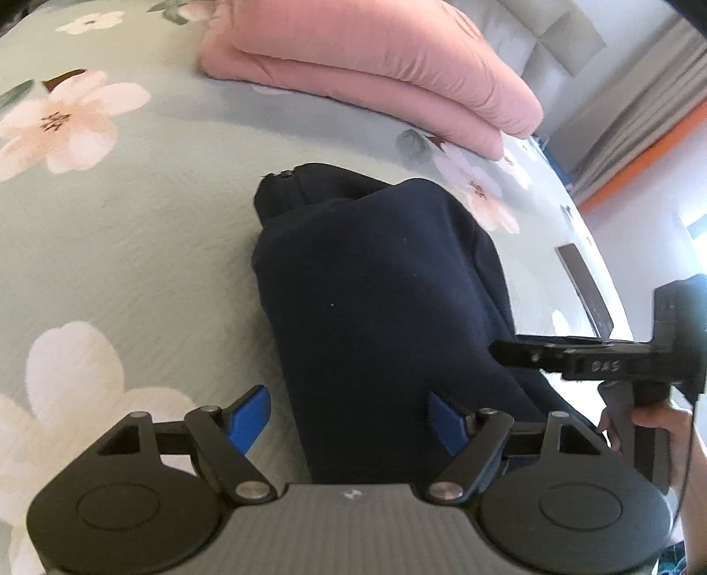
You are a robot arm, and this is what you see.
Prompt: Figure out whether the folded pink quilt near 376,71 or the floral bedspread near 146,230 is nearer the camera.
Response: the floral bedspread

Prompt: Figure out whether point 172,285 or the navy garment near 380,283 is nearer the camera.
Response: the navy garment near 380,283

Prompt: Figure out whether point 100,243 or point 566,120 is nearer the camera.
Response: point 100,243

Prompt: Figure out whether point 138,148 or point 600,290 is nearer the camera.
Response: point 138,148

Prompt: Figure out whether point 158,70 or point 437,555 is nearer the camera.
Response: point 437,555

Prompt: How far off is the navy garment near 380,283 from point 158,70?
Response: approximately 42.4 centimetres

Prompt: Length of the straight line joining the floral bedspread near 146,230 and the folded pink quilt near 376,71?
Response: approximately 37.3 centimetres

